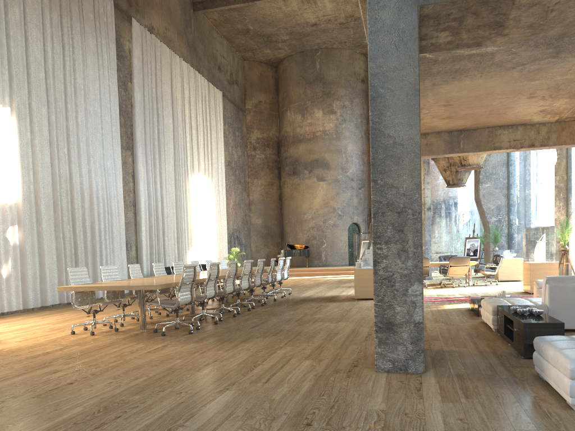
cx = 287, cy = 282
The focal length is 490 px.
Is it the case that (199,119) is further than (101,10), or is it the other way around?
(199,119)

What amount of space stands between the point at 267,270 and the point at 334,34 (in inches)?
659

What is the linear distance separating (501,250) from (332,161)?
30.5m

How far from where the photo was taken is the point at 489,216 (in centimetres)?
1744

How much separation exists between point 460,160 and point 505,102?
6489 mm

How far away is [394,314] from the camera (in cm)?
454

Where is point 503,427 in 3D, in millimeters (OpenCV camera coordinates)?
(1358, 915, 3096)

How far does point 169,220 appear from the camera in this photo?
17633 mm

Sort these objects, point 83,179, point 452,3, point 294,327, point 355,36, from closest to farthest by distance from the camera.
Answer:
point 452,3 → point 294,327 → point 83,179 → point 355,36

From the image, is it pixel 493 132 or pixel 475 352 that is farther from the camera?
pixel 493 132

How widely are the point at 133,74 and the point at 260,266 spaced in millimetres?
8870

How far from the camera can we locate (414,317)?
14.8 ft

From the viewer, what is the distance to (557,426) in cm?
309

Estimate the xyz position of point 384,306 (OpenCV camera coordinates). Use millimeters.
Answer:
(896, 227, 4563)

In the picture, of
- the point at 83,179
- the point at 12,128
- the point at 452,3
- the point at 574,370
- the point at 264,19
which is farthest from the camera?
the point at 264,19

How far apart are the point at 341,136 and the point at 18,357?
22.3 meters

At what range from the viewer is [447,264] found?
562 inches

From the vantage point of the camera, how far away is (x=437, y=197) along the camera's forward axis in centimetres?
2445

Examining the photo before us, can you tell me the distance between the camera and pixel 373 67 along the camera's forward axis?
445cm

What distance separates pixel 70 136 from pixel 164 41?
24.4 feet

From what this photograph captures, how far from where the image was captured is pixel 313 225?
2605cm

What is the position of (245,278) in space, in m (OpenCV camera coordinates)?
(-0.85, -0.08, 10.08)

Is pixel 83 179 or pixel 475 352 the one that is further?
pixel 83 179
